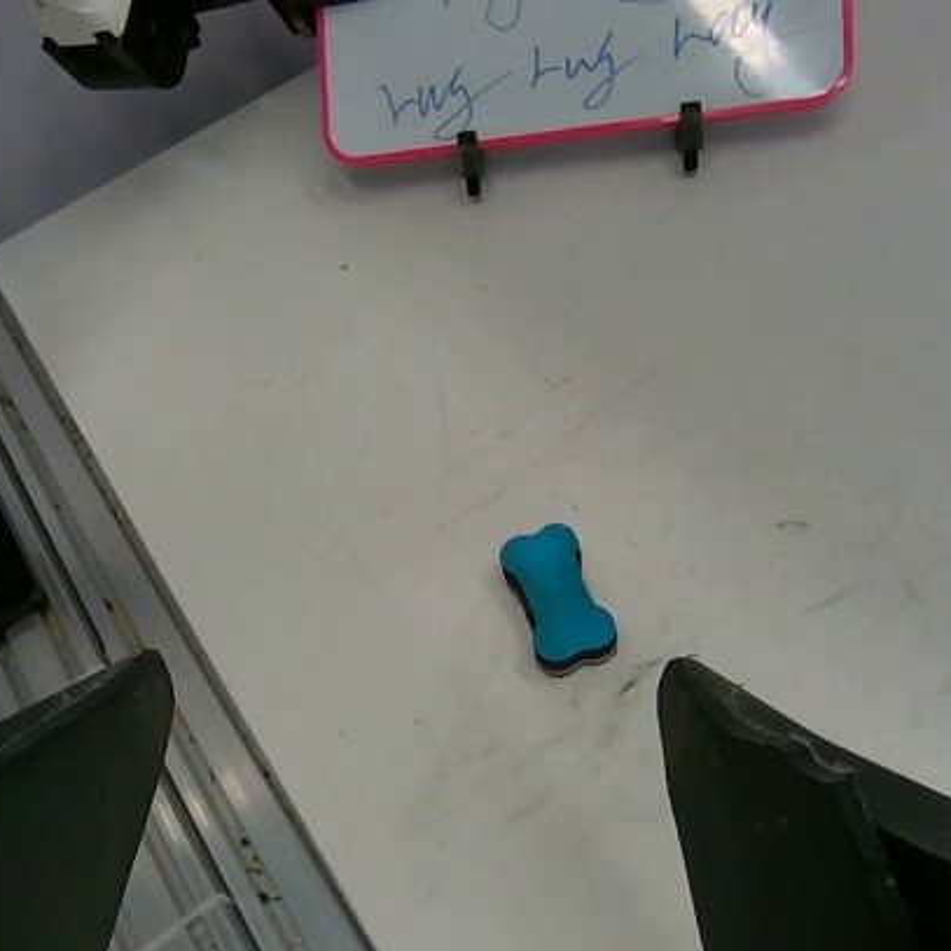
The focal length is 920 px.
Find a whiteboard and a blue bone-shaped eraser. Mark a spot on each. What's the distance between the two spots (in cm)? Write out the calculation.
Whiteboard: at (522, 71), depth ≈ 60.9 cm
Blue bone-shaped eraser: at (573, 625), depth ≈ 42.7 cm
Gap in the image plane ≈ 36.1 cm
Depth gap = 60.9 − 42.7 = 18.2 cm
Distance = √(gap in the image plane² + depth gap²) = √(36.1² + 18.2²) = 40.4 cm
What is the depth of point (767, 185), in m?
0.58
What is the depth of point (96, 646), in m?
0.51
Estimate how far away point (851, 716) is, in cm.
39.5
